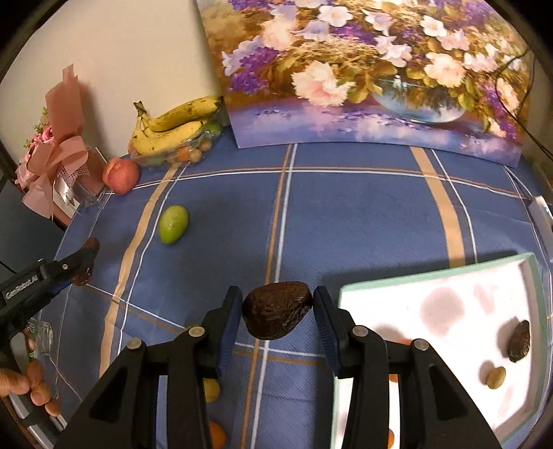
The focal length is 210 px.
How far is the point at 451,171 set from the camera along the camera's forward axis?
22.5 centimetres

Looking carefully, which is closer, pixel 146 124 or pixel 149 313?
pixel 149 313

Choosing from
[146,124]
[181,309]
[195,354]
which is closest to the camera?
[195,354]

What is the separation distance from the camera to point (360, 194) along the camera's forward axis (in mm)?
235

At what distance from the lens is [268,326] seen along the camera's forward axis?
0.11m

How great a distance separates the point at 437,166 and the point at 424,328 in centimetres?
23.4

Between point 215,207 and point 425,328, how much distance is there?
0.28 meters

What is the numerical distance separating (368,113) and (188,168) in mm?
311

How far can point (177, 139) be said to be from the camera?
308 mm

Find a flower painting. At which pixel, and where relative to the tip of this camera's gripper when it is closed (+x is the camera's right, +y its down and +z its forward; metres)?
[373, 69], offset (0.132, -0.264, 0.067)

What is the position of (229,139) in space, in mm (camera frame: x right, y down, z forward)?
(-86, -183, 362)

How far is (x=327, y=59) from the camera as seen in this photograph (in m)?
0.20

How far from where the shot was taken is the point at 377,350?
6.3 cm

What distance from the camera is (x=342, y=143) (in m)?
0.29

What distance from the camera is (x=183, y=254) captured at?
0.25 m

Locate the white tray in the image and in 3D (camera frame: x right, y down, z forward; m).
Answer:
(449, 304), at (0.173, 0.067, 0.150)

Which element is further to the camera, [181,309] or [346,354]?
[181,309]

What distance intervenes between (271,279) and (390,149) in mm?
257

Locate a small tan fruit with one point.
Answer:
(496, 377)

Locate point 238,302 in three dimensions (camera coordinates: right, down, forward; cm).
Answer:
(-1.9, 3.4, 10.7)
